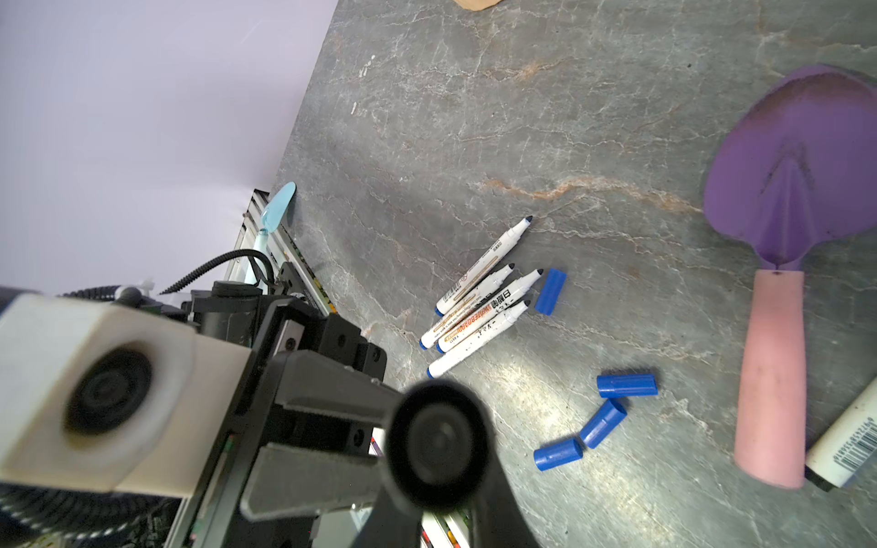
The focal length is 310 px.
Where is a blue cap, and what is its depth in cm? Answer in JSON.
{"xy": [610, 415], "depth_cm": 20.6}
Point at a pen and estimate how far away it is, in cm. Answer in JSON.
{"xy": [500, 248], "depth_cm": 26.8}
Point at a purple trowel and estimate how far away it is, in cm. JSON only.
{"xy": [790, 195], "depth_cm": 15.5}
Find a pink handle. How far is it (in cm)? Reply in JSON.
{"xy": [772, 406], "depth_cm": 15.3}
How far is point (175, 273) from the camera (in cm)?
63.4
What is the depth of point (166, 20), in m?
0.434
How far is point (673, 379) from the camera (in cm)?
19.8
